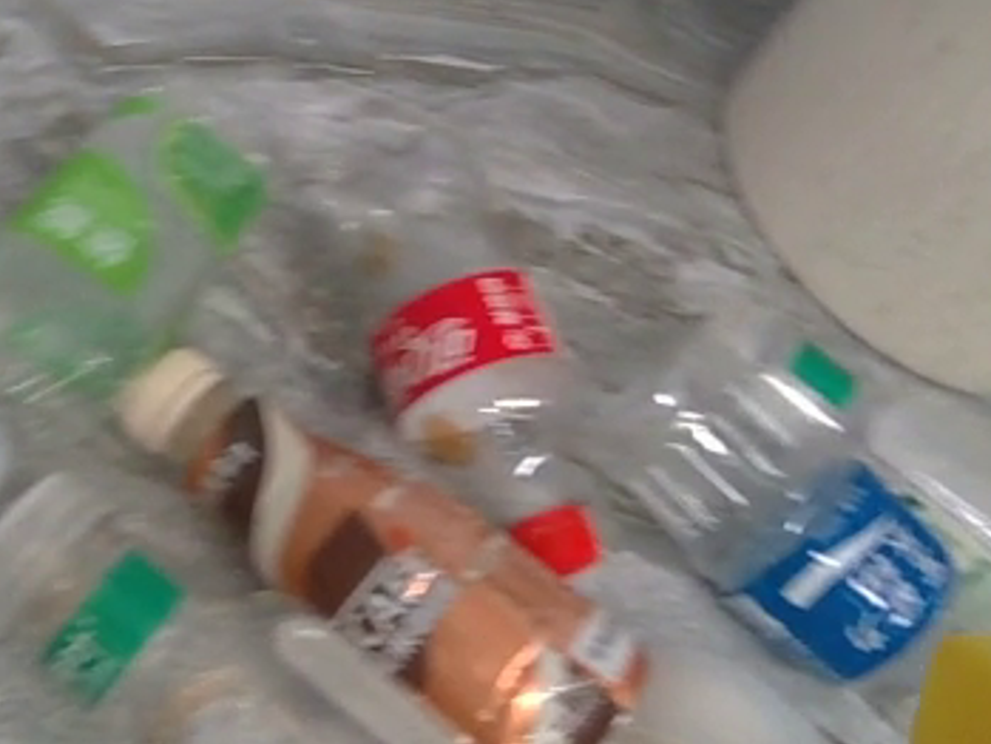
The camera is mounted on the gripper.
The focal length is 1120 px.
I want to know how far the green label at x=89, y=606 is from the camera.
(1) 5.6 inches (2) 36.2 inches (3) 10.5 inches (4) 19.5 inches
(3) 10.5 inches

Edge to edge, how wide is the green label at x=89, y=606 in inches?
0.7 inches.

From this vantage point, how far off is the bin at x=983, y=137?
(1) 17.2 inches (2) 8.4 inches (3) 12.0 inches (4) 5.9 inches
(1) 17.2 inches

How far does the green label at x=89, y=606 extend at its longest?
(1) 2.8 inches (2) 1.4 inches
(2) 1.4 inches

